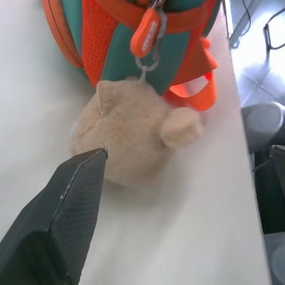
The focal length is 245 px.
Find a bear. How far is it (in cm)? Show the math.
Pixel: (128, 134)
Opposite edges: (86, 105), (169, 157)
Span in pixels = √((169 - 86)² + (157 - 105)²) = 98 px
Actual span ≈ 6.6 cm
Distance = focal length × actual span / span in pixels = 245 × 6.6 / 98 = 16.5 cm
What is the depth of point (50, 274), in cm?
6.1
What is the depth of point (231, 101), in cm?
30.5
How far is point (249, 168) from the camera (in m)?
0.26
